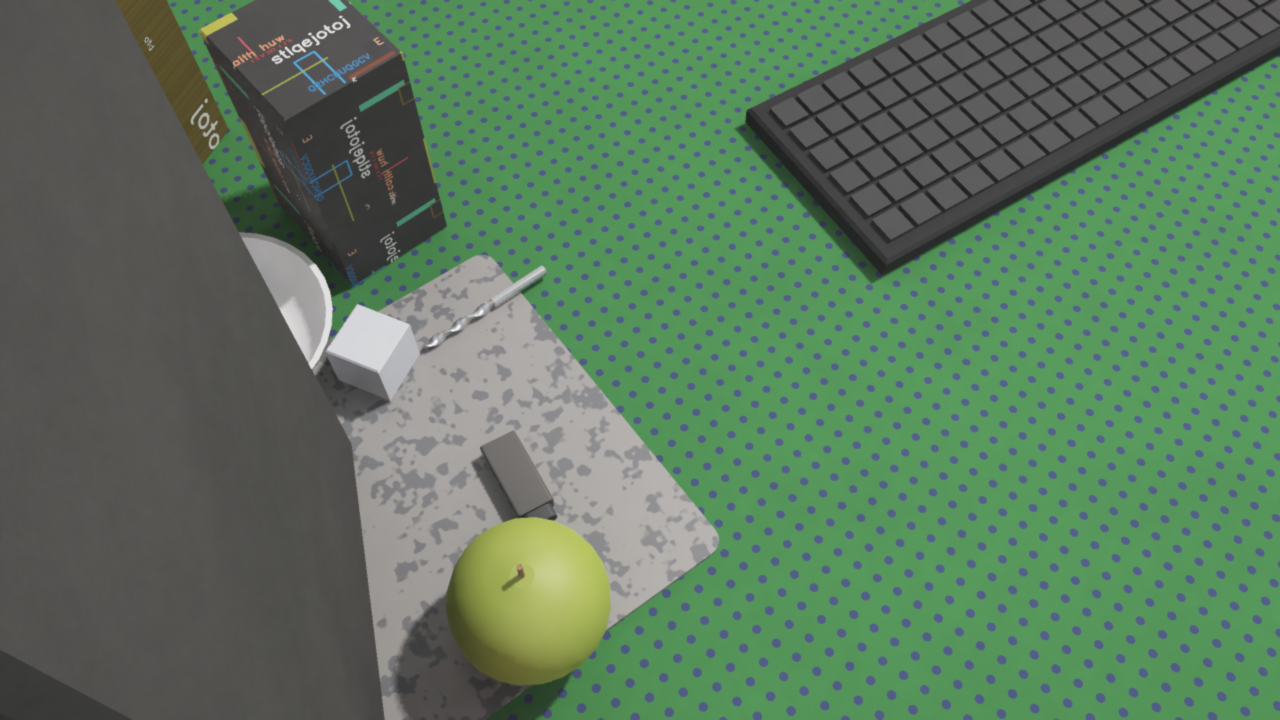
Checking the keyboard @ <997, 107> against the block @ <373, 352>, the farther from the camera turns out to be the keyboard.
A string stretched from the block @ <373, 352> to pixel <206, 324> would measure 0.210 meters.
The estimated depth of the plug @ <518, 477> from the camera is 0.520 meters.
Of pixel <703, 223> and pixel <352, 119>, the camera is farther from pixel <703, 223>.
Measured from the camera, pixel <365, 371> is 0.532 meters away.
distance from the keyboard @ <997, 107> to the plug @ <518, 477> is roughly 0.354 meters
